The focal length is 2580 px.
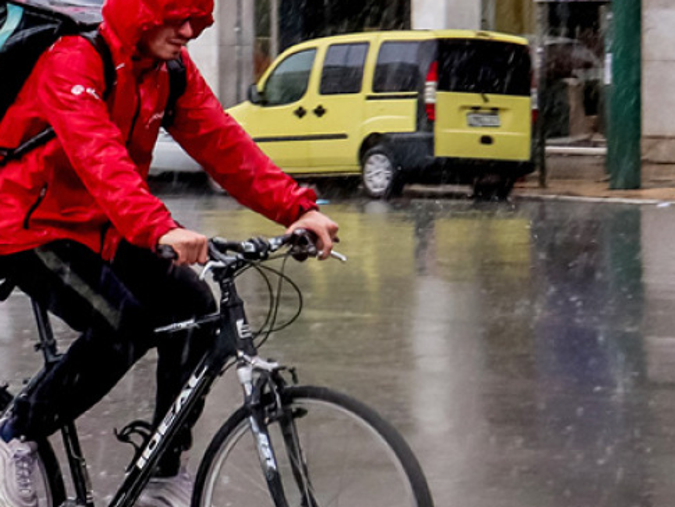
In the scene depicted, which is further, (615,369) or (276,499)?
(615,369)

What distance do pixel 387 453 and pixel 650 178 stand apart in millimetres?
23544

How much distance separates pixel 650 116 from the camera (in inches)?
1246

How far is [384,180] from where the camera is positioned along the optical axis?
1023 inches

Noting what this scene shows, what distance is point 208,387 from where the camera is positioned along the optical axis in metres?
5.89

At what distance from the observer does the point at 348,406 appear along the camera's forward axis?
18.2ft

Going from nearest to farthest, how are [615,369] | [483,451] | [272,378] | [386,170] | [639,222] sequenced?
[272,378] → [483,451] → [615,369] → [639,222] → [386,170]

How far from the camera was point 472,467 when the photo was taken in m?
8.91

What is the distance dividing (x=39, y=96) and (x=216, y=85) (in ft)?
91.6

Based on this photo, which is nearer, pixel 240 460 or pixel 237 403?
pixel 240 460

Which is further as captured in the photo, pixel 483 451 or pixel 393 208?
pixel 393 208

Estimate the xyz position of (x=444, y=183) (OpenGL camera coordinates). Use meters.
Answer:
(1.13, 0.74, -27.11)

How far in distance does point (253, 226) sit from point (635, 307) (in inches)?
298

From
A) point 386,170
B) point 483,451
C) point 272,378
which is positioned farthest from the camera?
point 386,170

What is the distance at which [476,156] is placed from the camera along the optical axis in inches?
1020

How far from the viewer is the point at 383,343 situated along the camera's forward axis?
12.6 meters

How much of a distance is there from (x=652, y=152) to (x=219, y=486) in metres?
26.1

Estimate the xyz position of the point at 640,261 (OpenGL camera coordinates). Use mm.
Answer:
(2092, -53, -17729)

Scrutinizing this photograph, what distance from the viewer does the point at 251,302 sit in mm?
14341

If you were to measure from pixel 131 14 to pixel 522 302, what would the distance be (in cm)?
904

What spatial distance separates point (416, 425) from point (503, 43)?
16.6 meters

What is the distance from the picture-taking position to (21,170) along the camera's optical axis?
5960 millimetres

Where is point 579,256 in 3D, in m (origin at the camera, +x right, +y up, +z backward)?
(1.70, -0.02, -18.03)
